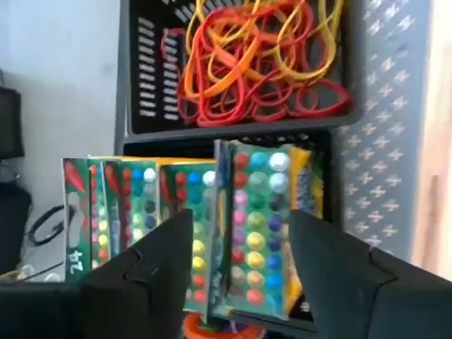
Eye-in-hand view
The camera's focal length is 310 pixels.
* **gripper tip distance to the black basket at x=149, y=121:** 5.9 inches.
